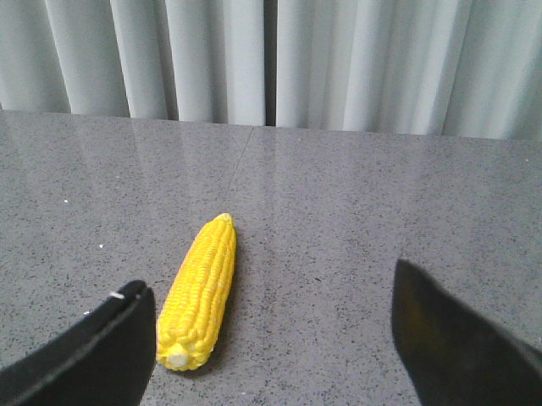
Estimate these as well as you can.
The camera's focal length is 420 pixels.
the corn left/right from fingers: Left by 6.1cm
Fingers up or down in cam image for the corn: Down
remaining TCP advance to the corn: 15.0cm
